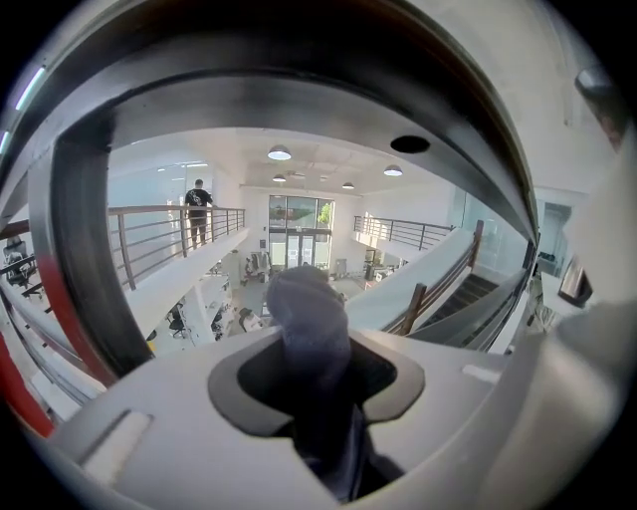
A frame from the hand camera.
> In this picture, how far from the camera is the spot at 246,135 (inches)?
117.5in
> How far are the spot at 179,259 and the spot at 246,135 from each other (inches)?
134.2in
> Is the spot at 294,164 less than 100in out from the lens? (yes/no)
No
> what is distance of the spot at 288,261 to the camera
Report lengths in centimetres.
632.1cm
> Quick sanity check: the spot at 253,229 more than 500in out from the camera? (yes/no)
No
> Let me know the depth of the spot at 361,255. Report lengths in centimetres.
701.6cm
